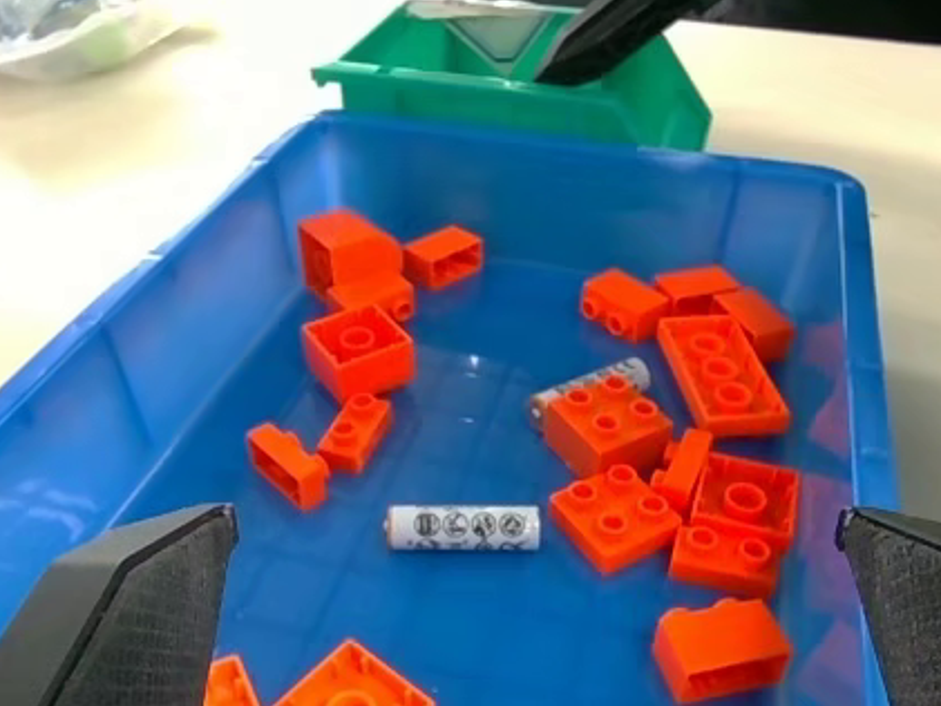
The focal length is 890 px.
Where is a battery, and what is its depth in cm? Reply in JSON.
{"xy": [410, 526], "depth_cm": 26.0}
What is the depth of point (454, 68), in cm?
47.0
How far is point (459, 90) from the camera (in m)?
0.36
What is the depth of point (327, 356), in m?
0.30
